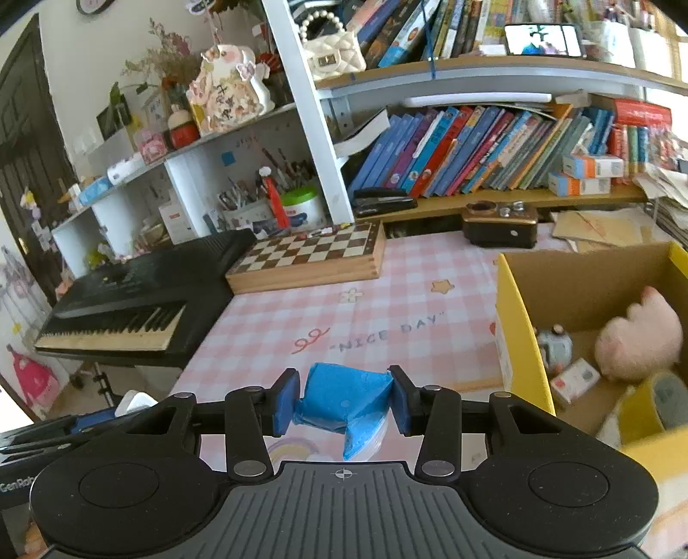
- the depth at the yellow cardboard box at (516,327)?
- 0.228 meters.
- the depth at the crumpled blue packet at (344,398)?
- 0.120 meters.
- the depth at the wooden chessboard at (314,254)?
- 0.543 meters.
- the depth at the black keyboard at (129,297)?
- 0.671 meters.
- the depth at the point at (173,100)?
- 0.663 meters.
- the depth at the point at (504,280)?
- 0.268 meters.
